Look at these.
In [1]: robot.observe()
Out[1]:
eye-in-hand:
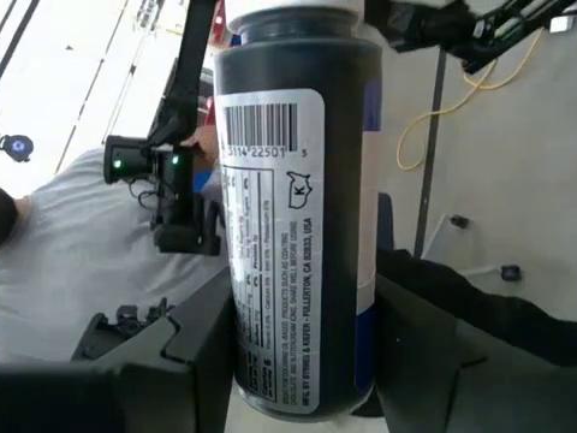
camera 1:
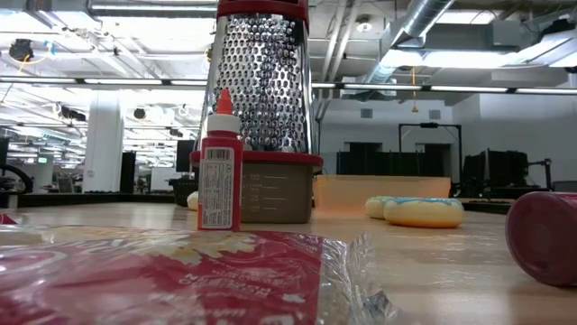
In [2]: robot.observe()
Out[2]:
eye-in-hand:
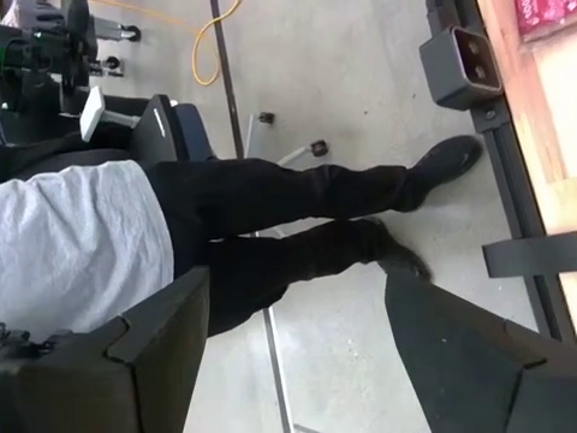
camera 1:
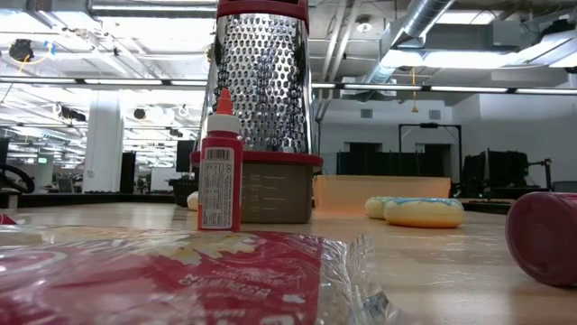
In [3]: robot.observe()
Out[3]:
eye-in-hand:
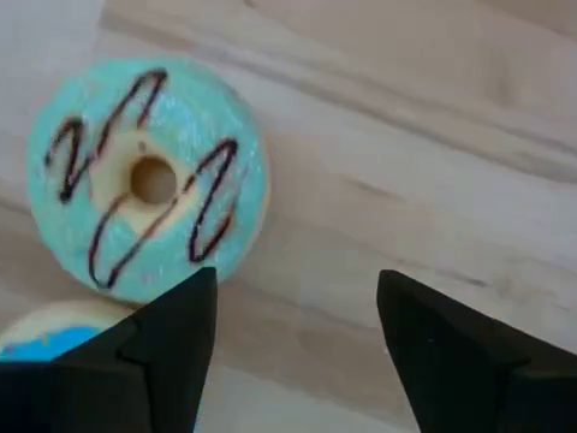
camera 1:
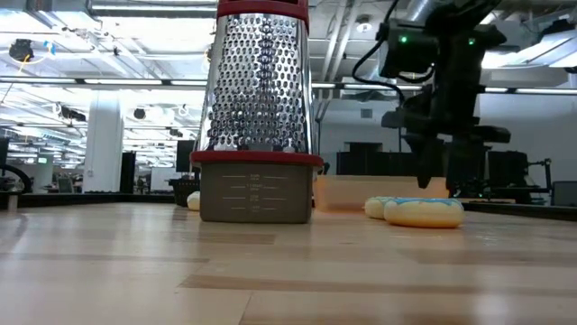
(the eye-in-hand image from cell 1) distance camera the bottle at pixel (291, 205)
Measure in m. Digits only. 0.08
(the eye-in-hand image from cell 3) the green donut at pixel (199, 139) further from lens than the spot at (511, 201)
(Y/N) N
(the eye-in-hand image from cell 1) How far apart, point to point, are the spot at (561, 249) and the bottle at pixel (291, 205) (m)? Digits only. 1.58
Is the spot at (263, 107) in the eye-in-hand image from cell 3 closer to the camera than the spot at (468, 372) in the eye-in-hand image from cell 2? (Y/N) N
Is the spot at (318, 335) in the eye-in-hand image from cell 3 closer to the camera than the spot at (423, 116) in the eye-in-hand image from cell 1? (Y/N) Y
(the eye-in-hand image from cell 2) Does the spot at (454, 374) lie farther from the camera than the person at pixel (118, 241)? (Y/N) N
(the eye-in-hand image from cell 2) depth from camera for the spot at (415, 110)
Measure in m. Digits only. 1.29
